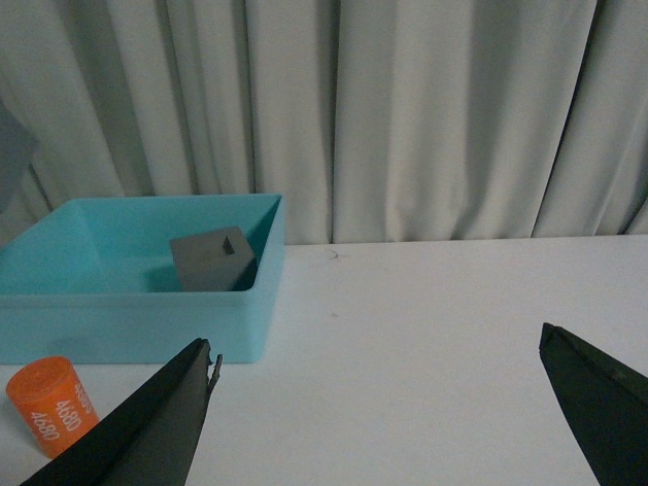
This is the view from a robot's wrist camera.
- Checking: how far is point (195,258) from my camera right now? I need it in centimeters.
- Approximately 47.2 centimeters.
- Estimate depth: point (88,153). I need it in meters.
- About 0.577 meters.
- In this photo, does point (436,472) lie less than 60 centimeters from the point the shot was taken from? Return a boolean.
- true
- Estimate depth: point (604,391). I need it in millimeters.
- Roughly 79 millimeters.
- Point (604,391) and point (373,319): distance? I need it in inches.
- 16.8 inches or so.
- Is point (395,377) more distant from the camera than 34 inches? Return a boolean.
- false
